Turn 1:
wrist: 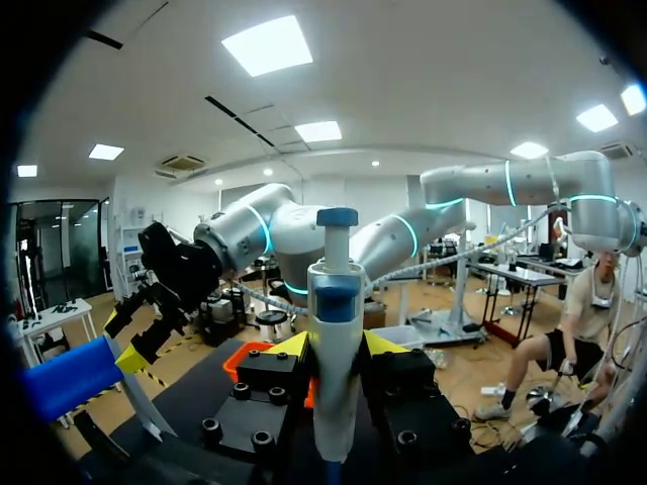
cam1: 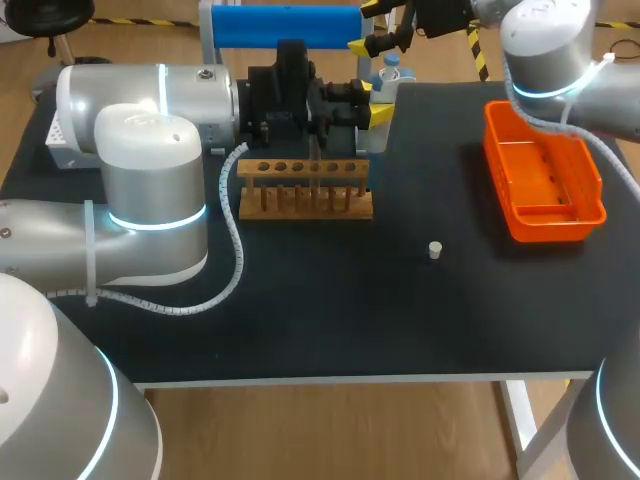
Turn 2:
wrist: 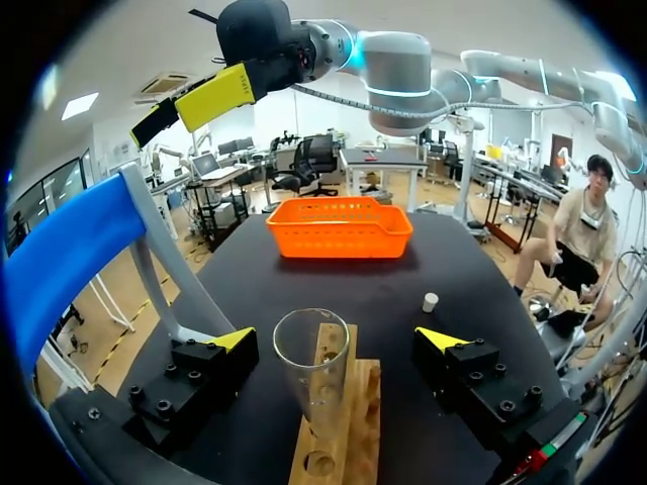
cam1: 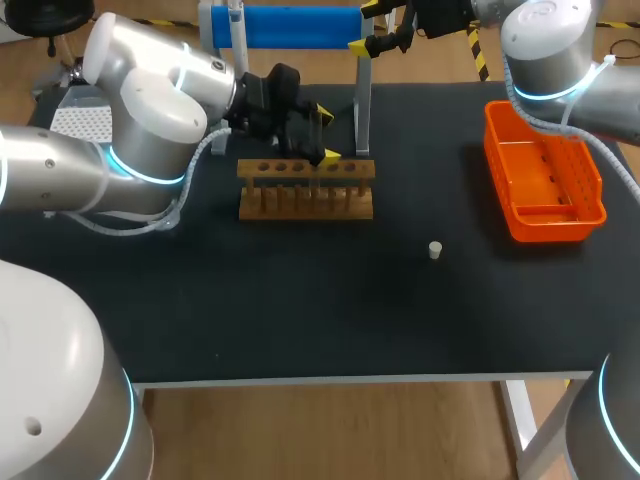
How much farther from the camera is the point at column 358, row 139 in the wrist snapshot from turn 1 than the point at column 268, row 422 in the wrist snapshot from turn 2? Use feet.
10 ft
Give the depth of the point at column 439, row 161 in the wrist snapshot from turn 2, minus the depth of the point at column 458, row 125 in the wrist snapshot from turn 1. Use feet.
5 ft
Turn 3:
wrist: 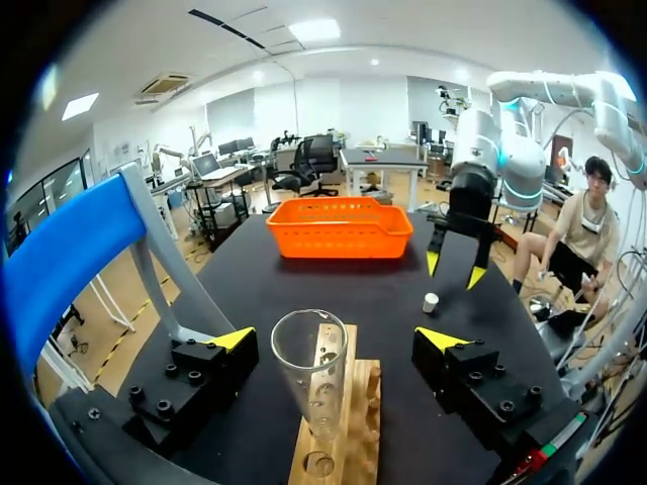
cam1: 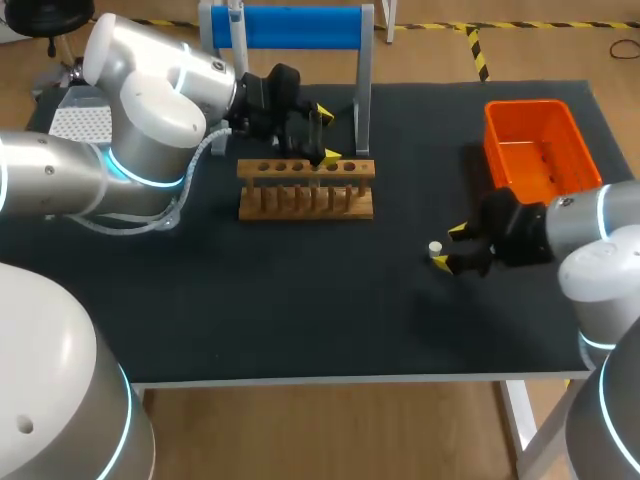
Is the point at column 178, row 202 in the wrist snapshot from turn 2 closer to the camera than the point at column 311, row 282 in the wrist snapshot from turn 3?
Nope
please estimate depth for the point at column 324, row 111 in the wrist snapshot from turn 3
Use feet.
Roughly 14 ft
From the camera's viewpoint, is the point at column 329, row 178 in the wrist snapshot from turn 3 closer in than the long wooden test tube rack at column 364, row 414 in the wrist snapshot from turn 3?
Nope
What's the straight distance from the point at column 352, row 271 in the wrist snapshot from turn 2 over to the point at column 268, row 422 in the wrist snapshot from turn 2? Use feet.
Roughly 1 ft
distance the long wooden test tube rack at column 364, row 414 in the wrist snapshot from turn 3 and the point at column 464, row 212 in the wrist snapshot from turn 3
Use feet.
Roughly 1 ft
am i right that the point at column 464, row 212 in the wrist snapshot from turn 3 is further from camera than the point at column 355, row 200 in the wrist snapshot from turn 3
Nope
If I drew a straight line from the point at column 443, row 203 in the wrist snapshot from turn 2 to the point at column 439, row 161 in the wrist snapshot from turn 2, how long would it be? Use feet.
Roughly 5 ft
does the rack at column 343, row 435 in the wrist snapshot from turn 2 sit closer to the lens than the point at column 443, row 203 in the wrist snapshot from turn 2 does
Yep
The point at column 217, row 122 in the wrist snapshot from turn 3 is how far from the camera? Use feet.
Roughly 15 ft
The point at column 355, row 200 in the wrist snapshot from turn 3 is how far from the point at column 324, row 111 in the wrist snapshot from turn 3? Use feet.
Roughly 16 ft
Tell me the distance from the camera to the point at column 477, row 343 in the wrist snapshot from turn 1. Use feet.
Roughly 6 ft
